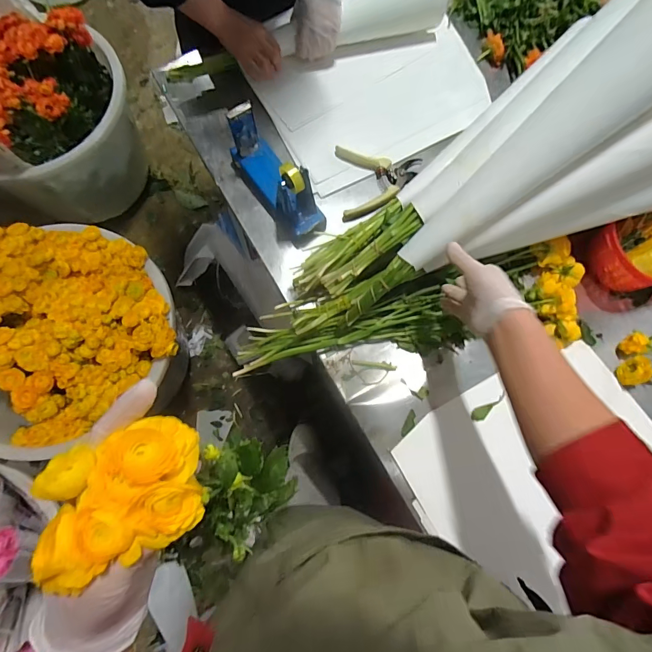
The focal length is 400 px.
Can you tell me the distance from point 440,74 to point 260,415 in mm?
1074

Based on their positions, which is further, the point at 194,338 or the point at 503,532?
the point at 194,338

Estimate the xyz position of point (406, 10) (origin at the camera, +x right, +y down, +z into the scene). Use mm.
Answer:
(148, -577, 729)

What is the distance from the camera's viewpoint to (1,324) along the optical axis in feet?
3.21

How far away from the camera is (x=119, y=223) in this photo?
1.52m

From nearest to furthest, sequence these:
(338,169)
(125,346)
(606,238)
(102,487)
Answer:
(102,487) < (606,238) < (338,169) < (125,346)

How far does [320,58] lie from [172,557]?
1.43 metres

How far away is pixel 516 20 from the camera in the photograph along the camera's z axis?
0.74 metres

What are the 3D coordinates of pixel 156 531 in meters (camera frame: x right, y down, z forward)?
(-0.093, 0.112, 0.217)

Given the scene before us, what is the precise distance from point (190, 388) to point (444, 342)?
1.01 m

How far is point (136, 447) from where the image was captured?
0.23 meters

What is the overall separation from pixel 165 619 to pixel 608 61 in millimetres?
1578

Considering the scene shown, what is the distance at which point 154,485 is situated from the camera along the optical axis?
0.718 feet

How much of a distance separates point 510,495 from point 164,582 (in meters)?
1.10

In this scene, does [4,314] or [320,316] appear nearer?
[320,316]

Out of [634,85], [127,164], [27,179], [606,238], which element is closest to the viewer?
[634,85]

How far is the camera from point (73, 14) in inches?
45.54

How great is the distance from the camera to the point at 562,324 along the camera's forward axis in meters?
0.63

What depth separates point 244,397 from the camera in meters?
1.37

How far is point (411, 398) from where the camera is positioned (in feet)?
2.05

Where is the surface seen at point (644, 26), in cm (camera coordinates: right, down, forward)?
(36.1, -33.9, 45.0)

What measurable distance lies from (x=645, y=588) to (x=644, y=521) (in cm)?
5.5

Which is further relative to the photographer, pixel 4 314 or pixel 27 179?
pixel 27 179
